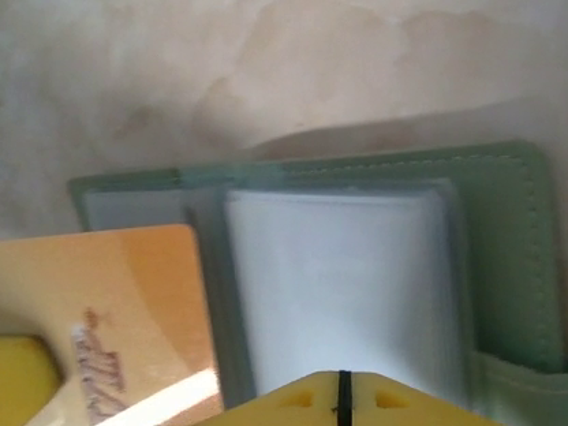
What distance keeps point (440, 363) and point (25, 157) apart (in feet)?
0.631

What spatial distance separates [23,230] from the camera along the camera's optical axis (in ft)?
0.812

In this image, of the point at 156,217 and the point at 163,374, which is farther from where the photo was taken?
the point at 156,217

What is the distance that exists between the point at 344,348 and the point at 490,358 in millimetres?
30

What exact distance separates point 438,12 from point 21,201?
204mm

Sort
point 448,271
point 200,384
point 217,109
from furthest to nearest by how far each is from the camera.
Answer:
1. point 217,109
2. point 200,384
3. point 448,271

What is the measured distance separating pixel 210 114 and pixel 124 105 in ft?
0.131

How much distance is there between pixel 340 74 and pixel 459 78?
0.091 ft

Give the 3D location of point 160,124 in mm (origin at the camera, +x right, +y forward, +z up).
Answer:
(-36, 163, 26)

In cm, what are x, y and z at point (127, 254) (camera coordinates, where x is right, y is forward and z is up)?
(-3.3, 11.8, -0.9)

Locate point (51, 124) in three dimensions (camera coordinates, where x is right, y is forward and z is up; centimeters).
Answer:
(-8.5, 20.7, 3.3)

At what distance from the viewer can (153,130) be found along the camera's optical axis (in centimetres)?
16.6

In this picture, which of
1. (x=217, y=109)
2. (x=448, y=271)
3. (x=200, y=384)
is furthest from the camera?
(x=217, y=109)

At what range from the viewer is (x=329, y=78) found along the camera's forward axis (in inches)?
4.63

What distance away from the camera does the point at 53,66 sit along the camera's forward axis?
0.195 metres

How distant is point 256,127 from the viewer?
0.137 m

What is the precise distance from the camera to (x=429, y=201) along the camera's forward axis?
0.302ft

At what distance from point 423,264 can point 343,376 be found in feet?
0.079

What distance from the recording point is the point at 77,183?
0.205 metres

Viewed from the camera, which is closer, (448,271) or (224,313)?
(448,271)

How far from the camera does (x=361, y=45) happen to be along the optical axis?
11.0cm

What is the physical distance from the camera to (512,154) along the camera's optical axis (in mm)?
94

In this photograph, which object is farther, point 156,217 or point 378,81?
point 156,217
